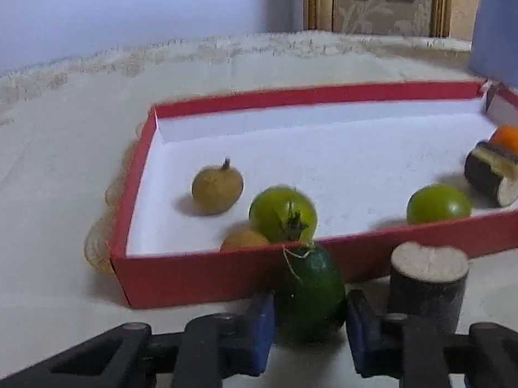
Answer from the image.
How wide does the hand have to open to take the brown longan, in mm?
Answer:
31
Give an estimate of the distance between the dark cut stub near (428,286) and the red tray near (236,272). Use mm.
Answer:
79
Of the two, the red tray and the brown longan, which one is farther back?
Answer:
brown longan
